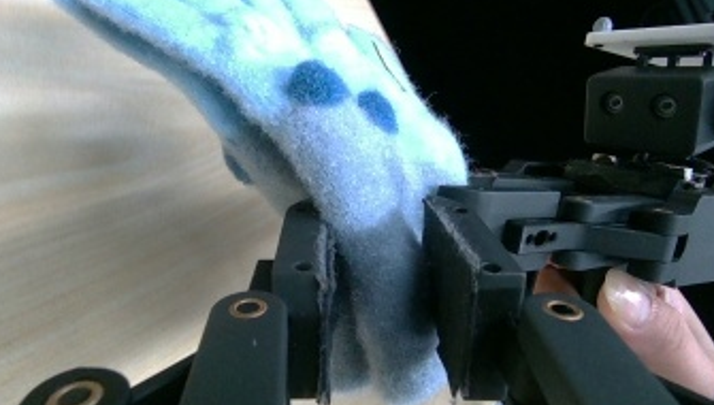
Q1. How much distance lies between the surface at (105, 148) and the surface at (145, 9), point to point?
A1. Somewhere around 8.6 cm.

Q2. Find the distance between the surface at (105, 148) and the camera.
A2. About 15.6 cm from the camera.

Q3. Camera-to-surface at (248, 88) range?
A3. Around 8.6 cm.

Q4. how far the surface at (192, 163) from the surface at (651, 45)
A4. Estimated: 19.0 cm.

